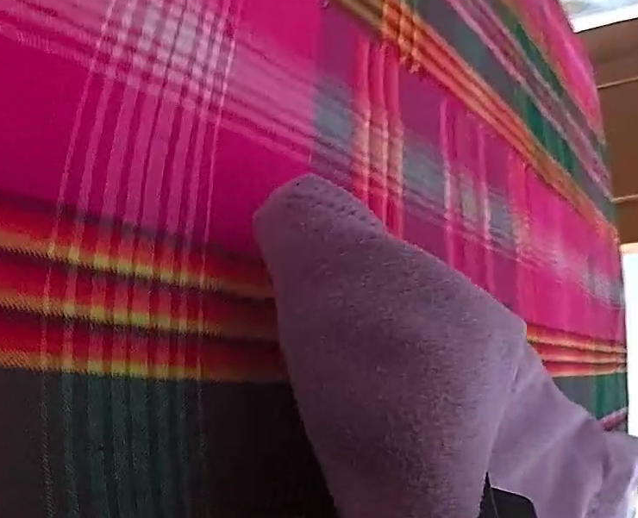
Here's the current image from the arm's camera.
What's the camera's distance to pixel (623,424)? Answer in mm. -> about 463 mm
Where along the depth axis is pixel (95,184), counting from the camera? Answer in mm. -> about 113 mm
As seen in the photo, which lies farther from the camera: pixel (118,252) or pixel (287,177)? -> pixel (287,177)
